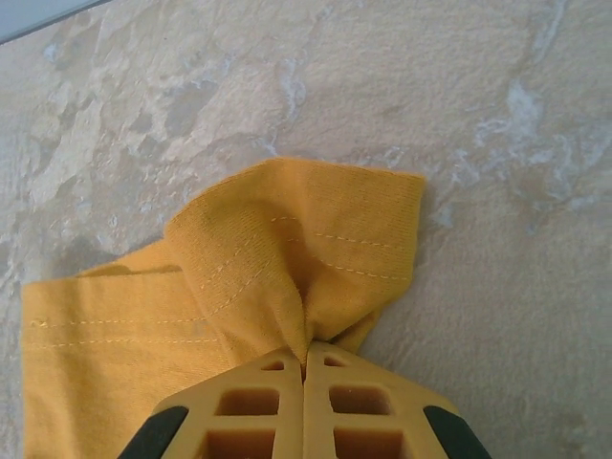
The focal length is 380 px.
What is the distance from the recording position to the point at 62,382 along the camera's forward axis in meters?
0.120

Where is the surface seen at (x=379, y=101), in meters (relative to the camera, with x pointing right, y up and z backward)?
(0.018, 0.030, -0.091)

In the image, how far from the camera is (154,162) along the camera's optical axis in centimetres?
12.1

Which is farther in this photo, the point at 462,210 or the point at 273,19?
the point at 273,19

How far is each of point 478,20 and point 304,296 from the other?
0.236ft

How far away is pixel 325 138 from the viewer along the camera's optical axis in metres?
0.096

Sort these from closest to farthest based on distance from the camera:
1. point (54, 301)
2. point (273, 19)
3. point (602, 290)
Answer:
point (602, 290)
point (273, 19)
point (54, 301)

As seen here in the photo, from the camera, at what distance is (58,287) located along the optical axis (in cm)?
12.5

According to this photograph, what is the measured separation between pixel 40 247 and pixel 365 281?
13.4cm

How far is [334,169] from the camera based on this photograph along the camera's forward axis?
8.2 cm

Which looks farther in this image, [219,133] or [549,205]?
[219,133]

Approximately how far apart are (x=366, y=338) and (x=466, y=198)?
4.0 cm

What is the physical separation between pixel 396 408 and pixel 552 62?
7.4 cm

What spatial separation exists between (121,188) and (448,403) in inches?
4.56

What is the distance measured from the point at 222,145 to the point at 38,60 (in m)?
0.101

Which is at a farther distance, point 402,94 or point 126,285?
point 126,285

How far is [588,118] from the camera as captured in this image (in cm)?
7.3

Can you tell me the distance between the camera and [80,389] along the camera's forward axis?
4.67 inches

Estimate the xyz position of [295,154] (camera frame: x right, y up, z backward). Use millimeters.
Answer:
(-2, 19, -100)

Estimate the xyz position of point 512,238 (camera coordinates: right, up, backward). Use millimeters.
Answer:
(43, -2, -78)

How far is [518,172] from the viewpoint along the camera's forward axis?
3.06 inches

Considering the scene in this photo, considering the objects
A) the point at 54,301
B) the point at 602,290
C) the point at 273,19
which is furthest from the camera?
the point at 54,301

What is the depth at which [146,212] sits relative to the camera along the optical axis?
0.122 metres
